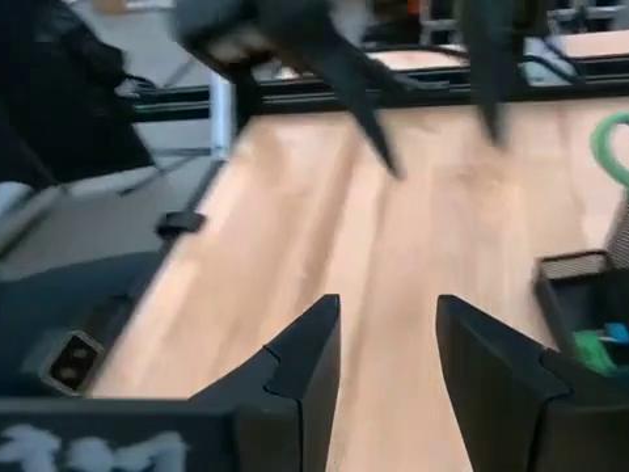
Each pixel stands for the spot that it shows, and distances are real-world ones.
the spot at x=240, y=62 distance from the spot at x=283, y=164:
13.2 inches
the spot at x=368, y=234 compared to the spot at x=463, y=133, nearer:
The spot at x=368, y=234
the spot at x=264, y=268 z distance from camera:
16.9 inches
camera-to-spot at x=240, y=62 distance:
8.3 inches
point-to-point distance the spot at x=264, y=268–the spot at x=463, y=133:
11.5 inches
